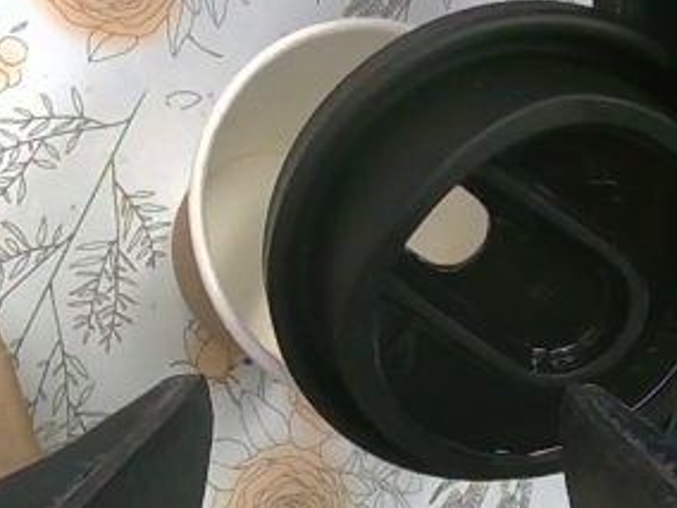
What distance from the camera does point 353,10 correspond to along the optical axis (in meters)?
0.313

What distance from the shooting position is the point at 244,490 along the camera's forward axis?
0.282 meters

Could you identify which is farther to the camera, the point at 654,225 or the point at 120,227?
the point at 120,227

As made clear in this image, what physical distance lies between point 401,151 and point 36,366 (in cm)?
16.3

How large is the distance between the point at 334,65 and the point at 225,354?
0.108m

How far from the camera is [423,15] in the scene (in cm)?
32.3

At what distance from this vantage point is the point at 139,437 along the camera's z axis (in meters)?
0.113

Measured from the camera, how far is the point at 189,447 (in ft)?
0.450

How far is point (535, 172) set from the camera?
5.61 inches

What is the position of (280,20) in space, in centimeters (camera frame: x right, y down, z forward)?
(-1.8, -7.4, 30.3)

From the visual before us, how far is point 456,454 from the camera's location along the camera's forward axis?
0.158 metres

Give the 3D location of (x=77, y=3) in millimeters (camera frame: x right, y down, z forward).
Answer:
(-76, -73, 280)

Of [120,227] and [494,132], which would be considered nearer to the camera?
[494,132]

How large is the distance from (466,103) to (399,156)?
0.013 m

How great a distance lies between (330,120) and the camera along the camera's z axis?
0.146m

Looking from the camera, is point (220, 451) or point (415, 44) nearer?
point (415, 44)

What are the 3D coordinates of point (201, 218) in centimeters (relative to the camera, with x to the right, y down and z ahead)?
(-2.7, -0.7, 19.1)

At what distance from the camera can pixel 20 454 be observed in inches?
7.42

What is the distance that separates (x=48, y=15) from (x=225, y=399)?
123 millimetres

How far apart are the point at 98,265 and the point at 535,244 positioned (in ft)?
0.524
